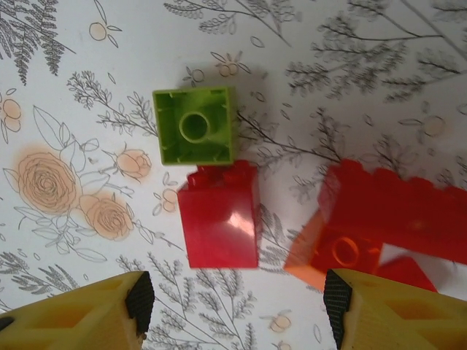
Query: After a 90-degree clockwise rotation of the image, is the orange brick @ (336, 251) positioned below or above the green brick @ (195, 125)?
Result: below
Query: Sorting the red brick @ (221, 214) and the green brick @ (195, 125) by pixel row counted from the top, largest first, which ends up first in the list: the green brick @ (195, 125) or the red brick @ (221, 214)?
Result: the red brick
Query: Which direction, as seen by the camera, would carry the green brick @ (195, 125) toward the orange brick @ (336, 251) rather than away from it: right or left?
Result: right
